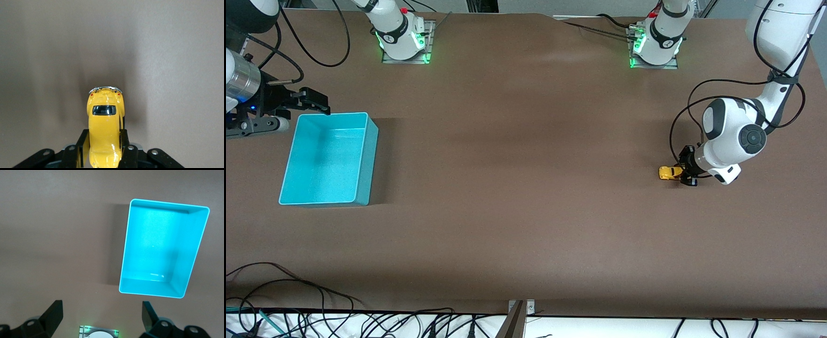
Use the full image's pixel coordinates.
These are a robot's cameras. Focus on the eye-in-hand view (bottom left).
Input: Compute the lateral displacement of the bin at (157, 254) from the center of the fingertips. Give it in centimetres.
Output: Right: 19.8 centimetres.
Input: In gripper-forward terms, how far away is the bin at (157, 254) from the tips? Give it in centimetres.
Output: Roughly 38.8 centimetres.
